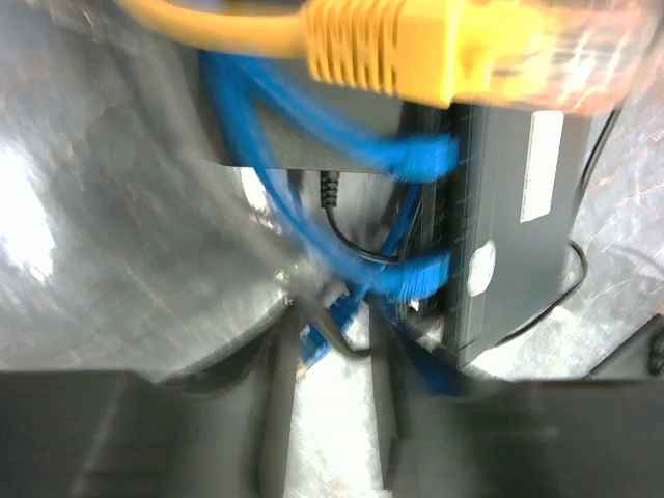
The range from the camera to the white label at pixel (540, 166) is 173 mm.
Along the camera's viewing axis, the black box at pixel (514, 239) is 175 mm out.
Of the two, the switch port at pixel (453, 208) and the yellow plug at pixel (399, 47), the farther is the switch port.
